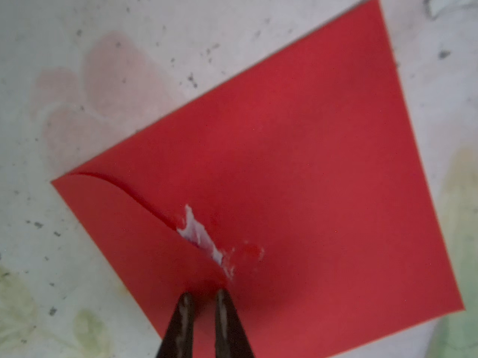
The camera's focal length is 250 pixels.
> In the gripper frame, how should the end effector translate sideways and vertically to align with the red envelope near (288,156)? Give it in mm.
Right 27 millimeters, up 53 millimeters.
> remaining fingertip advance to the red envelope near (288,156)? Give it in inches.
0.4 inches.
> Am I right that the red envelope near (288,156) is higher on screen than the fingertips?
Yes.
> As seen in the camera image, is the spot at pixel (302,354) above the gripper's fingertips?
No.
